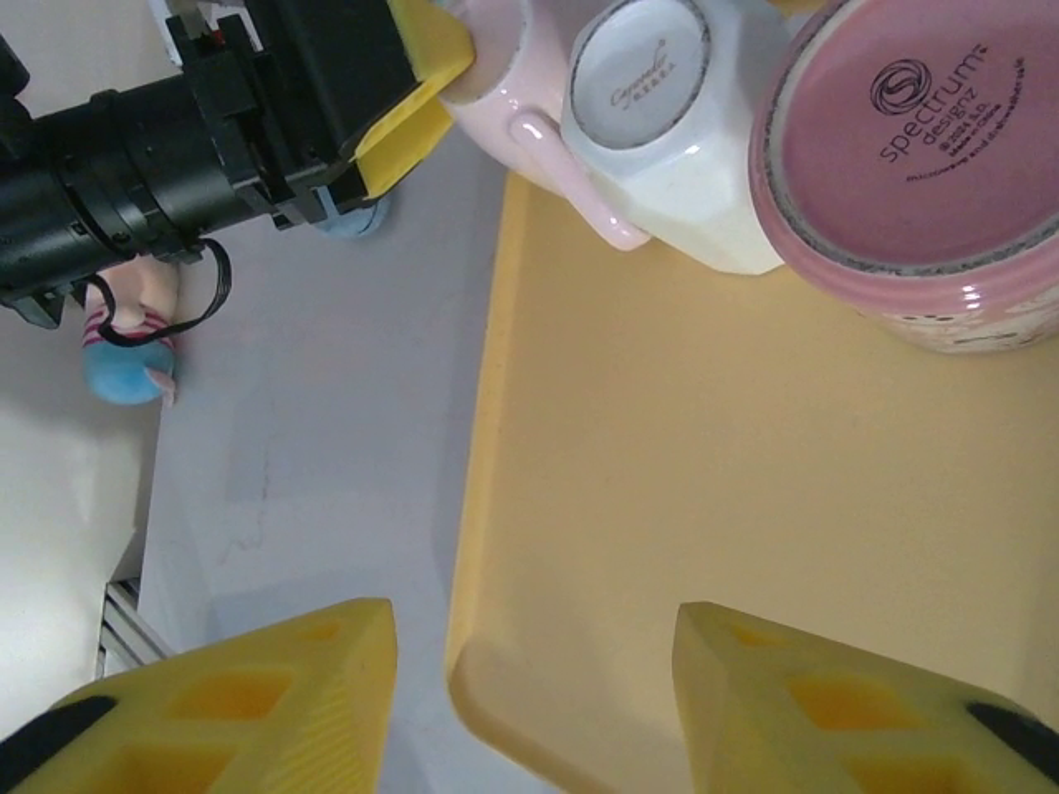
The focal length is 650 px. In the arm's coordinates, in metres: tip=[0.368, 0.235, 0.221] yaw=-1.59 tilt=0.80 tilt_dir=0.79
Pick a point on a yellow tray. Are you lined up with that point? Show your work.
Yellow tray: pixel (697, 434)
Going straight down, the gripper lands at: (842, 505)
Offset right in the picture ≈ -0.060 m
Offset up in the picture ≈ 0.028 m
Picture right, in the arm's axes = (cos(yaw), sin(yaw)) = (cos(-1.59), sin(-1.59)) = (-0.019, -1.000)
Picture up, in the arm's axes = (-sin(yaw), cos(yaw)) = (1.000, -0.019)
Move = offset right × picture right + offset up × picture up = -0.060 × (-0.019, -1.000) + 0.028 × (1.000, -0.019) = (0.029, 0.059) m
Target = tip + move = (0.368, 0.235) + (0.029, 0.059) = (0.397, 0.294) m
Length of the move = √(0.029² + 0.059²) = 0.066 m
Lined up (within 0.02 m)? 0.066 ≥ 0.02, so no
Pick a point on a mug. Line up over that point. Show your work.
Mug: pixel (505, 100)
Going straight down, the gripper lands at: (842, 505)
Offset right in the picture ≈ -0.091 m
Offset up in the picture ≈ 0.151 m
Picture right, in the arm's axes = (cos(yaw), sin(yaw)) = (cos(-1.59), sin(-1.59)) = (-0.019, -1.000)
Picture up, in the arm's axes = (-sin(yaw), cos(yaw)) = (1.000, -0.019)
Move = offset right × picture right + offset up × picture up = -0.091 × (-0.019, -1.000) + 0.151 × (1.000, -0.019) = (0.153, 0.088) m
Target = tip + move = (0.368, 0.235) + (0.153, 0.088) = (0.521, 0.323) m
Length of the move = √(0.153² + 0.088²) = 0.177 m
Lined up before the move (within 0.02 m)? 0.177 ≥ 0.02, so no
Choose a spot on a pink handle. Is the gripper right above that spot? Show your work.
Pink handle: pixel (535, 133)
Going straight down, the gripper lands at: (842, 505)
Offset right in the picture ≈ -0.088 m
Offset up in the picture ≈ 0.142 m
Picture right, in the arm's axes = (cos(yaw), sin(yaw)) = (cos(-1.59), sin(-1.59)) = (-0.019, -1.000)
Picture up, in the arm's axes = (-sin(yaw), cos(yaw)) = (1.000, -0.019)
Move = offset right × picture right + offset up × picture up = -0.088 × (-0.019, -1.000) + 0.142 × (1.000, -0.019) = (0.144, 0.085) m
Target = tip + move = (0.368, 0.235) + (0.144, 0.085) = (0.512, 0.320) m
Length of the move = √(0.144² + 0.085²) = 0.167 m
Lined up (within 0.02 m)? 0.167 ≥ 0.02, so no
